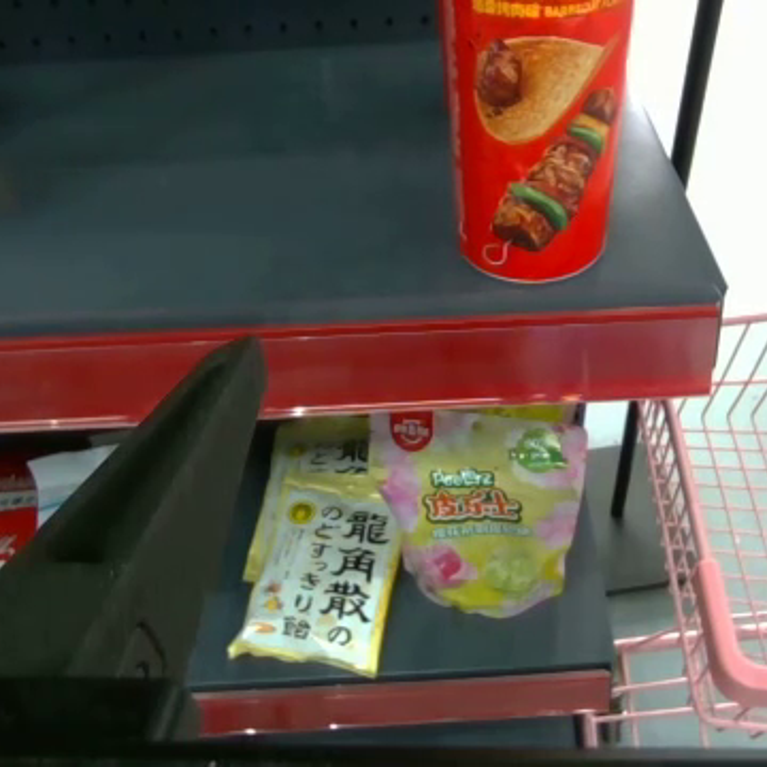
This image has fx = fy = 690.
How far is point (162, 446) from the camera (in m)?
0.095
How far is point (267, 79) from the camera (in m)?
0.444
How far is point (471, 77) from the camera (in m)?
0.237
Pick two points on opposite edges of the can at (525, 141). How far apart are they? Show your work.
Physical size ≈ 6.2 cm
Opposite edges: (452, 141), (616, 141)
Size in pixels = 616 − 452 = 164 px
